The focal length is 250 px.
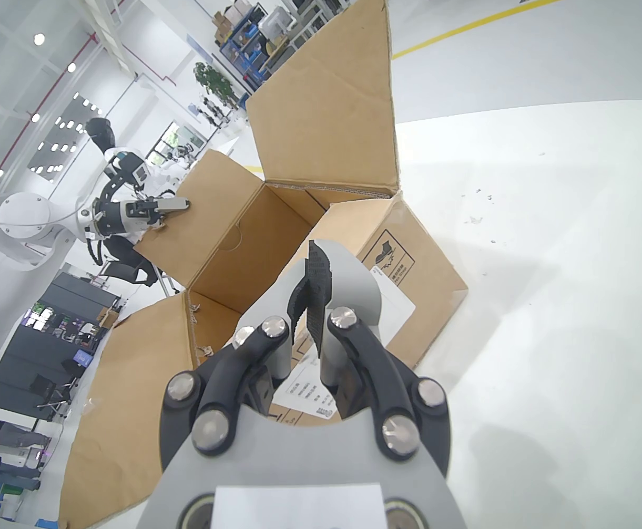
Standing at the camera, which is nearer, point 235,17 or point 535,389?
point 535,389

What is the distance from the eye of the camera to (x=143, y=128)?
518.8 centimetres

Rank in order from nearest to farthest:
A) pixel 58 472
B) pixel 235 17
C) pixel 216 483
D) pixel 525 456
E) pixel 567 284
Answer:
pixel 216 483, pixel 525 456, pixel 567 284, pixel 58 472, pixel 235 17

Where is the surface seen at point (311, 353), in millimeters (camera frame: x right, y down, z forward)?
(-9, 69, 193)

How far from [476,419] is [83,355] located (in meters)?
5.570

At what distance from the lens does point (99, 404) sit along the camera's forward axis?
235 millimetres

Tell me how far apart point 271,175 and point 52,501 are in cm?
408.9

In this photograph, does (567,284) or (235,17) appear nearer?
(567,284)

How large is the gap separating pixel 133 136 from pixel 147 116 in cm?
53.9

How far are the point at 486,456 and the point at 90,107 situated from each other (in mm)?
7579

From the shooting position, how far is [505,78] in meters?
1.219

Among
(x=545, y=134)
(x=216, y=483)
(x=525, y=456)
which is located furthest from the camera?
(x=545, y=134)

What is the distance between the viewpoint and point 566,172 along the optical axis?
0.841 feet

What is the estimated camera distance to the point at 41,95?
160.83 inches

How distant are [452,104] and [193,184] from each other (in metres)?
1.579

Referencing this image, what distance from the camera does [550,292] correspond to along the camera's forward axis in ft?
0.720

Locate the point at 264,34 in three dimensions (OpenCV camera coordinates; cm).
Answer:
(-104.3, -417.5, 427.3)

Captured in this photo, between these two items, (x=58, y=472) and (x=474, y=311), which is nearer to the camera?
(x=474, y=311)

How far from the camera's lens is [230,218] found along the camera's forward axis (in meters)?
0.422

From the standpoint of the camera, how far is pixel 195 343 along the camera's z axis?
0.929ft

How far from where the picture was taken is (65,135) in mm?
4540

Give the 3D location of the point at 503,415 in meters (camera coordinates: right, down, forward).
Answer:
(0.147, 0.123, 0.201)

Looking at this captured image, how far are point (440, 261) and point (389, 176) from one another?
96 millimetres
